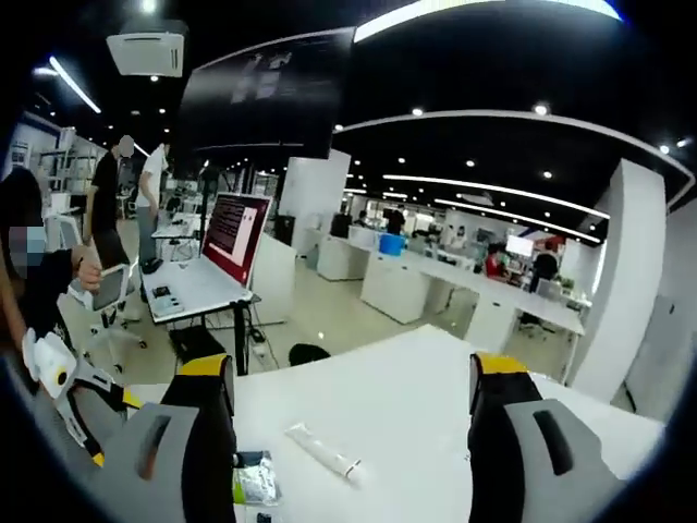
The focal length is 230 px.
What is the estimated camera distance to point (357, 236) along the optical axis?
356.6 cm

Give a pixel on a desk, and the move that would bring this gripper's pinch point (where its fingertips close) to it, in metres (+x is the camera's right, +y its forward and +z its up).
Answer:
(194,290), offset (-0.400, 0.349, -0.028)

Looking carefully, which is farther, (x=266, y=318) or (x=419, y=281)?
(x=419, y=281)

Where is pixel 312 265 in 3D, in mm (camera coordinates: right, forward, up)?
(-744, 4456, -159)

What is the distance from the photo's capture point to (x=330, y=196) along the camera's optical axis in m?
4.81

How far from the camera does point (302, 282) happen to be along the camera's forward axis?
11.485 ft

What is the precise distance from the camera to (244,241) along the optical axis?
54.4 cm

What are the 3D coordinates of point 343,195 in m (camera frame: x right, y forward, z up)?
(-0.154, 5.242, 1.434)

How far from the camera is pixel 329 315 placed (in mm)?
2608

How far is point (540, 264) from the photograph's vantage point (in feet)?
9.46

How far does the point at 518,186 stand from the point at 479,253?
1804mm

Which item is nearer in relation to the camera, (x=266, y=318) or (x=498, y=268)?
(x=266, y=318)

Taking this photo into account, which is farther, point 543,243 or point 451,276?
point 543,243

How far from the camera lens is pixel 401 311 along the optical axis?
274.8 centimetres

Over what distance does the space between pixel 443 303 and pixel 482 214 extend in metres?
2.94

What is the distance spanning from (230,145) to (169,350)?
1597mm

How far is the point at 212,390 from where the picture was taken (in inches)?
2.63

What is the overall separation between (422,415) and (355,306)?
2565mm
